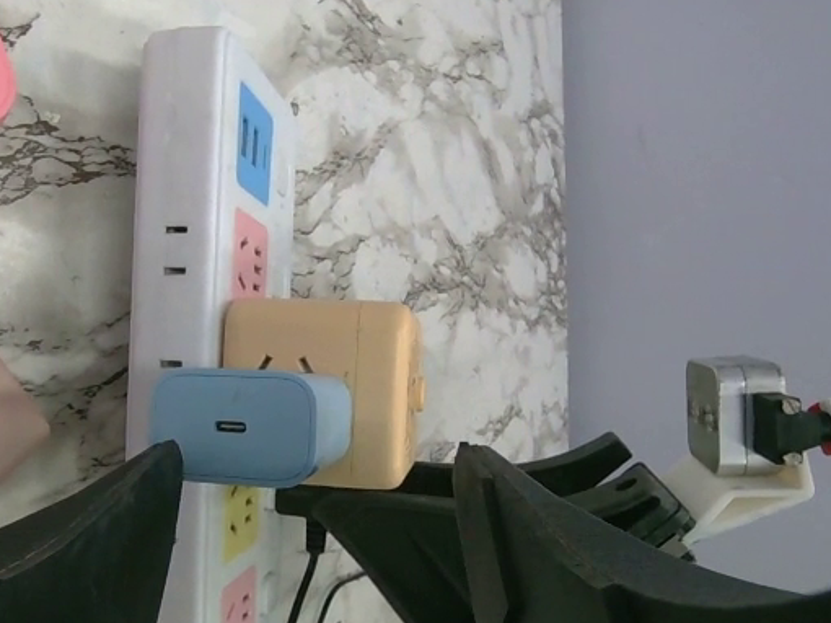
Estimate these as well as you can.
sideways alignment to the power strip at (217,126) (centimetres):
3.5 left
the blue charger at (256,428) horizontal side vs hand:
left
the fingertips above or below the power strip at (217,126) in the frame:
below
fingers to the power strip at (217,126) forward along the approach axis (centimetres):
10.6
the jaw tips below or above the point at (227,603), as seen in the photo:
above
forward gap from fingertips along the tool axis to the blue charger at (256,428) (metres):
0.006
